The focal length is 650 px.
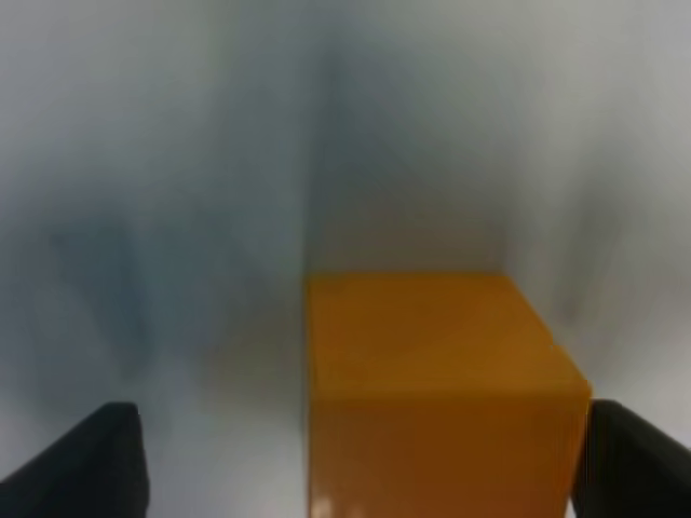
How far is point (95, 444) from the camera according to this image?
0.329ft

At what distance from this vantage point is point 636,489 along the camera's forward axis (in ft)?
0.328

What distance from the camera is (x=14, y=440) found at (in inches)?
6.49

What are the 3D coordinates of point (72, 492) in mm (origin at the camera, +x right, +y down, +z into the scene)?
(-38, 31, 90)

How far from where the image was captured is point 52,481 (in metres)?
0.090

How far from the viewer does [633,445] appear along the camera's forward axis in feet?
0.335

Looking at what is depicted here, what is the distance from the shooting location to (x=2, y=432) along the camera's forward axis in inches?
6.45

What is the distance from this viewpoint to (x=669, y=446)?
101mm

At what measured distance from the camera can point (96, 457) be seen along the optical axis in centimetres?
9.8

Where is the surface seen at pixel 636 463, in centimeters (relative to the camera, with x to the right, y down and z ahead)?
(4.3, 3.0, 10.0)
